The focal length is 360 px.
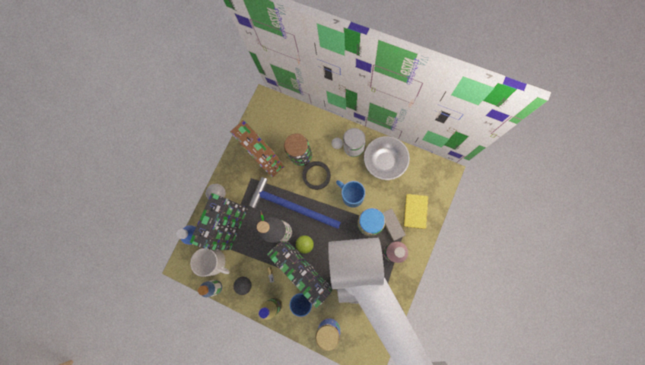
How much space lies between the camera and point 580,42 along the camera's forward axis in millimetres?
2196

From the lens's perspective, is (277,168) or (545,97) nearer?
(545,97)

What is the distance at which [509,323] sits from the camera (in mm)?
1920

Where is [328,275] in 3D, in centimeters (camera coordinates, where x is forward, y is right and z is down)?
(121.9, 1.9, 31.8)

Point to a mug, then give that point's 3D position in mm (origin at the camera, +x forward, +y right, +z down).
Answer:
(208, 262), at (1254, -402, 282)

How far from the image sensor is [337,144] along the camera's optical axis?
1268mm

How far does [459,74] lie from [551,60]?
71.07 inches

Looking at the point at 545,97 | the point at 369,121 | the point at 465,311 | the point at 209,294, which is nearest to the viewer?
the point at 545,97

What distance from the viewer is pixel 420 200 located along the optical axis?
122.1 centimetres

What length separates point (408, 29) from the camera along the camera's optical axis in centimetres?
229.9

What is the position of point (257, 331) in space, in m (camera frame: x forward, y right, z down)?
(2.007, -0.366, 0.836)

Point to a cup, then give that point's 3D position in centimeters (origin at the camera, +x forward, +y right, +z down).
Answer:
(300,305), at (119.7, -7.5, 41.2)

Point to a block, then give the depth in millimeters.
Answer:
(392, 225), 1202 millimeters

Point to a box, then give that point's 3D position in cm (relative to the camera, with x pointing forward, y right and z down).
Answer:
(300, 273), at (107.3, -6.5, 27.3)

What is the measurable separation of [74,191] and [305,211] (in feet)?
5.936

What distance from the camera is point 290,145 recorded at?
1181 mm

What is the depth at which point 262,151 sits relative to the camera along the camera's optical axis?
1123 millimetres

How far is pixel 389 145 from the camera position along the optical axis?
1.275m

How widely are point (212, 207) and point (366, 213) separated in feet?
1.545

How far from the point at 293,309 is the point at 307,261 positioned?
0.173 m

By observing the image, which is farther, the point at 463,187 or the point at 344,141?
the point at 463,187
